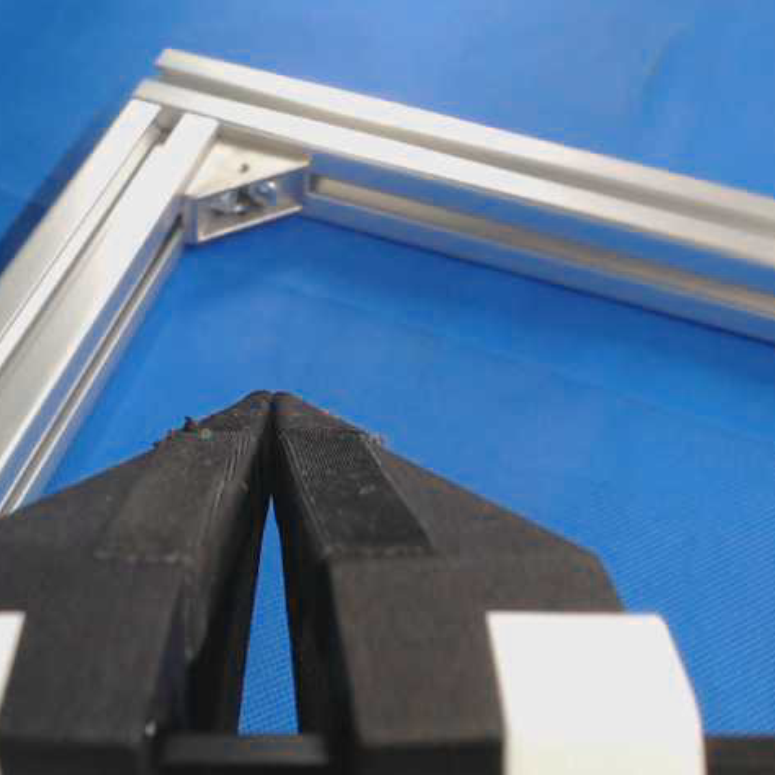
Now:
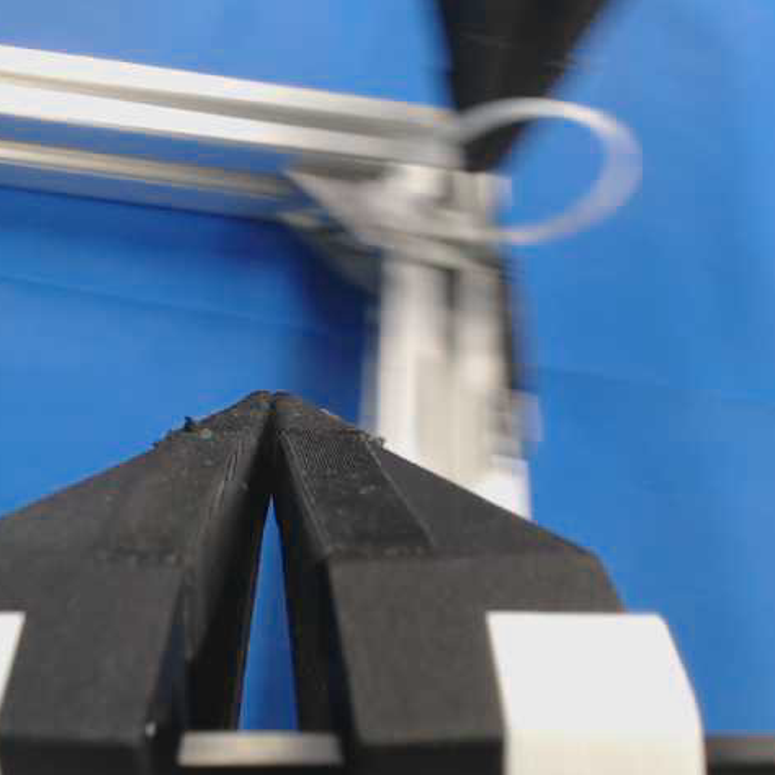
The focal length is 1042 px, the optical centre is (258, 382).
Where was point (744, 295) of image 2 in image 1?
out of view
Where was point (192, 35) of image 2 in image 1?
[766, 157]
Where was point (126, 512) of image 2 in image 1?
on the gripper
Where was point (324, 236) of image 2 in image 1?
out of view
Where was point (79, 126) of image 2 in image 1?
[704, 252]
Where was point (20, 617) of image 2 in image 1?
on the gripper
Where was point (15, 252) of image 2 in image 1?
[615, 366]
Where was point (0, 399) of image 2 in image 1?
[618, 519]
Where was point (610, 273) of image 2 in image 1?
out of view
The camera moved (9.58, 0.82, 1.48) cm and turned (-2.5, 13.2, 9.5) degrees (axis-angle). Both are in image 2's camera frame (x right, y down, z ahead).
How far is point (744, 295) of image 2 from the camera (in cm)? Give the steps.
In image 1: out of view, so can't triangulate
Depth ≈ 32.1 cm
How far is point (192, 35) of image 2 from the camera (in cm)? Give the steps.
In image 1: (766, 157)
Lens distortion: small
With the camera's turn undone = (766, 157) rotated by (2.5, -13.2, -9.5) degrees = (456, 71)
Parallax in x = 456 - 192 = 264 px
Pixels from centre = 456 - 258 = 198 px
Depth = (focal length * move right - pixels from centre * move ahead) / parallax = (1042 * 9.58 - 198 * 1.48) / 264 = (9982.36 - 293.04) / 264 = 9689.32 / 264 = 36.7 cm
